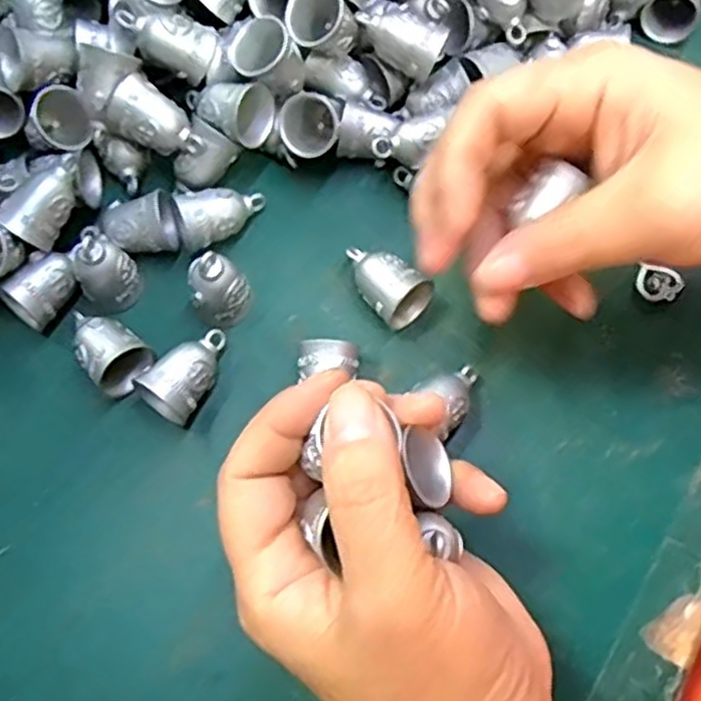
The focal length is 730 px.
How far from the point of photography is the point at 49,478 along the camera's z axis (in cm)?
27.6

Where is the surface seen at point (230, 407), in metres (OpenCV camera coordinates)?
(-0.047, 0.022, 0.287)

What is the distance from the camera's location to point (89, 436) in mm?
279

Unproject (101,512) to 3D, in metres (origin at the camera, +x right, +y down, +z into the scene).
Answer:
(-0.094, 0.061, 0.275)

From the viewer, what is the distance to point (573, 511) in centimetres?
27.0

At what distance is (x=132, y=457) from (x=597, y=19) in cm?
27.5

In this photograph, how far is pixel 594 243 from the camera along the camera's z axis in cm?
22.1

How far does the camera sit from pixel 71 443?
0.278 metres

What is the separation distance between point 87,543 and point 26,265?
0.109 m

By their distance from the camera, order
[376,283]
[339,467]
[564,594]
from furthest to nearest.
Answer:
[376,283] > [564,594] > [339,467]

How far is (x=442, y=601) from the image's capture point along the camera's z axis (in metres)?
0.170

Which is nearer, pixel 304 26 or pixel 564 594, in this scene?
pixel 564 594

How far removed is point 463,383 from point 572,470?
5.3 cm

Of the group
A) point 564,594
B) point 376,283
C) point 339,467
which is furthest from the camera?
point 376,283

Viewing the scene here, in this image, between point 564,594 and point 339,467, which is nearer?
point 339,467

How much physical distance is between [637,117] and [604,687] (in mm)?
188

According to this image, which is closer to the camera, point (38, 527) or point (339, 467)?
point (339, 467)

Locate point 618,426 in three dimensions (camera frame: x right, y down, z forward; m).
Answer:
(0.104, 0.029, 0.283)

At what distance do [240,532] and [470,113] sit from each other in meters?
0.137

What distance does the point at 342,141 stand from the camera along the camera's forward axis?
1.009 ft

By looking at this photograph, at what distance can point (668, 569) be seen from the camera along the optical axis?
0.265m

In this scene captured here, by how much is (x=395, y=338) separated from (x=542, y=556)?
0.325 feet

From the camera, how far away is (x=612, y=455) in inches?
10.99
